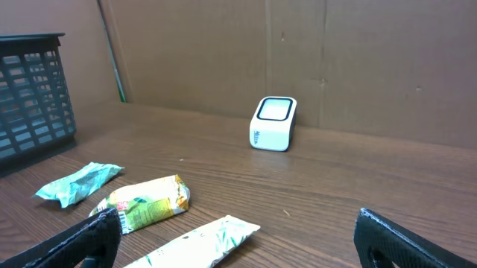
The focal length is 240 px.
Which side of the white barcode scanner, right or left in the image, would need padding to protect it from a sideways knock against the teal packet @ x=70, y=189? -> Left
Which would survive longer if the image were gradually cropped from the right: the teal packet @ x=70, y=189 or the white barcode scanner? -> The teal packet
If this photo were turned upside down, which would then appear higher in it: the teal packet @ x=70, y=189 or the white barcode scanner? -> The teal packet
